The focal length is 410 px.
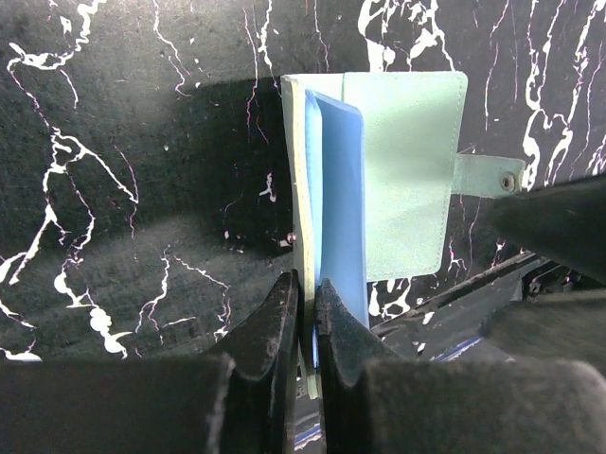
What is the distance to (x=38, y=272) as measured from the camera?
0.557ft

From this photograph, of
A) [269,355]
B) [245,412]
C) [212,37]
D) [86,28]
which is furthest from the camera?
[212,37]

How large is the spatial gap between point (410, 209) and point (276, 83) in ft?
0.290

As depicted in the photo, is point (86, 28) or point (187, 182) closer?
point (86, 28)

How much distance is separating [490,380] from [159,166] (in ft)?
0.551

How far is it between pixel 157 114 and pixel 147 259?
0.066 meters

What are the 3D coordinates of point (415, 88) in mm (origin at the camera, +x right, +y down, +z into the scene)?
(50, -61, 180)

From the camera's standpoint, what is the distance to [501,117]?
10.79 inches

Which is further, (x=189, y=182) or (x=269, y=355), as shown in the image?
(x=189, y=182)

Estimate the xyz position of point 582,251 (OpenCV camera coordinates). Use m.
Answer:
(0.103, 0.009, 0.147)

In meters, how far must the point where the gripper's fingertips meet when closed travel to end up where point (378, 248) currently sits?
0.069

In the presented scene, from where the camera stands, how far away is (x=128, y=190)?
0.174 m

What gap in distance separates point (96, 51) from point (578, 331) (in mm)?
174

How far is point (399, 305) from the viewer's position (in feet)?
1.000

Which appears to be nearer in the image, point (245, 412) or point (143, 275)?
point (245, 412)

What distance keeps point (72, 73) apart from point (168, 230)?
7.4 cm

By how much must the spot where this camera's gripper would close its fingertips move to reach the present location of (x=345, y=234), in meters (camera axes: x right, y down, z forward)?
(0.014, -0.017, -0.004)

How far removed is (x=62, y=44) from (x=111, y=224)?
0.071 m

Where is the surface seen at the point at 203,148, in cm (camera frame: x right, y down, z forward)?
(-4.4, -3.5, 18.3)

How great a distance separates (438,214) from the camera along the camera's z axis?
0.685 feet

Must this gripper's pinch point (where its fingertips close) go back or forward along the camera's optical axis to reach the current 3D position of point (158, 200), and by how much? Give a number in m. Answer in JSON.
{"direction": "forward", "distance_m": 0.033}

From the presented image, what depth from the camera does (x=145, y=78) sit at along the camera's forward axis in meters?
0.160

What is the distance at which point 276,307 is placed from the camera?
10.7 cm

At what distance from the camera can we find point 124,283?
19.0cm

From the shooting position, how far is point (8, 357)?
0.584 ft

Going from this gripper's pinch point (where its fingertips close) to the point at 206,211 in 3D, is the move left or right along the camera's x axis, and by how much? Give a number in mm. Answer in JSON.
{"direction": "left", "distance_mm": 47}

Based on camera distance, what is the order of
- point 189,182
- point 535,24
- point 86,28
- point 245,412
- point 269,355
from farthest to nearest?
point 535,24 → point 189,182 → point 86,28 → point 269,355 → point 245,412
